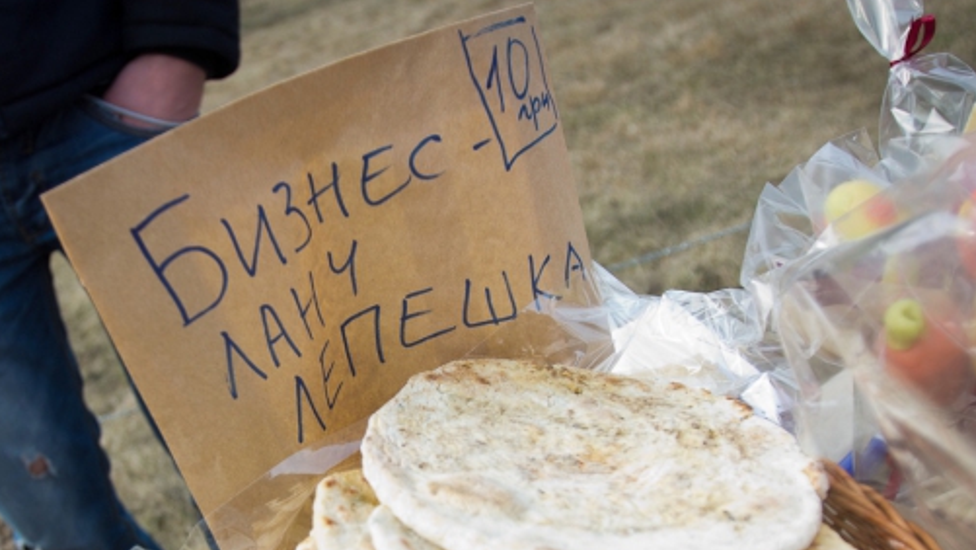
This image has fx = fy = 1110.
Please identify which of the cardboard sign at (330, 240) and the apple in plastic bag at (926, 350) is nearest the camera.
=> The apple in plastic bag
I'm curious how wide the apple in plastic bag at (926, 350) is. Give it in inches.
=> 2.2 inches
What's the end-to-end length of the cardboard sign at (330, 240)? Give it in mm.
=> 283 millimetres
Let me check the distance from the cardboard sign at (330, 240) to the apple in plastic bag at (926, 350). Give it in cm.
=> 31.5 centimetres
